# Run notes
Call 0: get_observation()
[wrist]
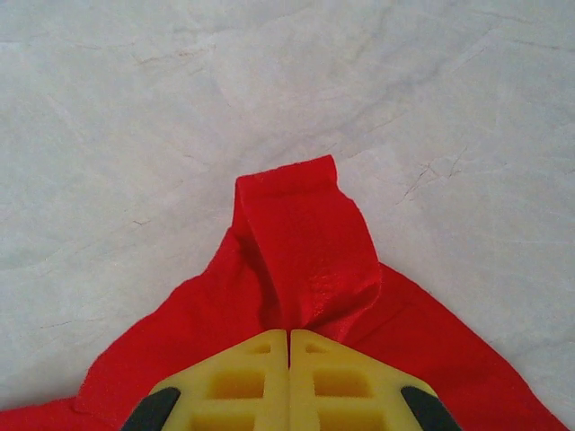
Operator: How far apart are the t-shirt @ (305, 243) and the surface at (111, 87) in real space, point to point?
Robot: roughly 0.198 metres
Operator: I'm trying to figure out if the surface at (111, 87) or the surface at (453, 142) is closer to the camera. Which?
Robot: the surface at (453, 142)
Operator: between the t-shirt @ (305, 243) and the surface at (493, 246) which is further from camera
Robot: the surface at (493, 246)
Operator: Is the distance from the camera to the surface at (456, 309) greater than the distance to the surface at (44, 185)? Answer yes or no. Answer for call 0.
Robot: no
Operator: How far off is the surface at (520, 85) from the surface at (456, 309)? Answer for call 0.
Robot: roughly 0.133 metres
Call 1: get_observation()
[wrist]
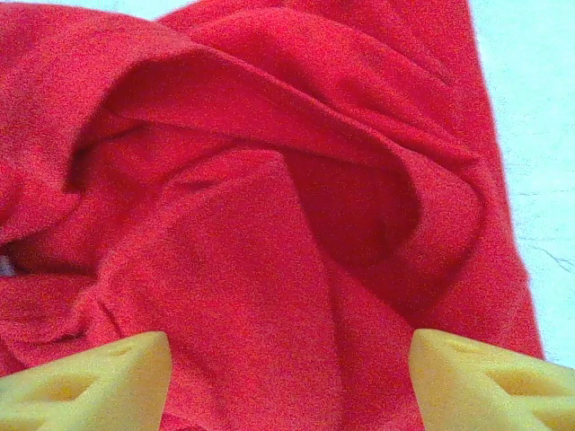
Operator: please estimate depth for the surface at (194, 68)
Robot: roughly 0.124 metres
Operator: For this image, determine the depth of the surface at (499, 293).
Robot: roughly 0.129 metres
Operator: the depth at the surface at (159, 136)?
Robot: roughly 0.146 metres
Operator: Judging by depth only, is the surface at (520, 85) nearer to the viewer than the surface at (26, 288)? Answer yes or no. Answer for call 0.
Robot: yes
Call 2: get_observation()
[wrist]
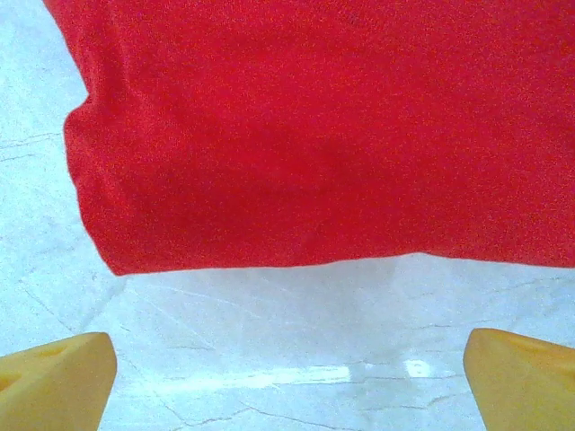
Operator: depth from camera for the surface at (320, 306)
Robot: roughly 0.173 metres
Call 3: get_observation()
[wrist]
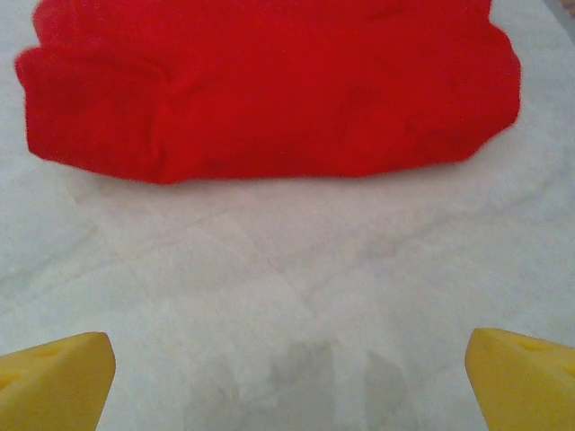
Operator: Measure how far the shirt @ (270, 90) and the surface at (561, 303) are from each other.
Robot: roughly 0.169 metres
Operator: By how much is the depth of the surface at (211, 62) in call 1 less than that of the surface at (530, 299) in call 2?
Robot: 0.044 metres
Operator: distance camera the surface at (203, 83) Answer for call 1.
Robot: roughly 0.129 metres
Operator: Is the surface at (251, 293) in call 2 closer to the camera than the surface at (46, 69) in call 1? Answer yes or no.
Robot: no
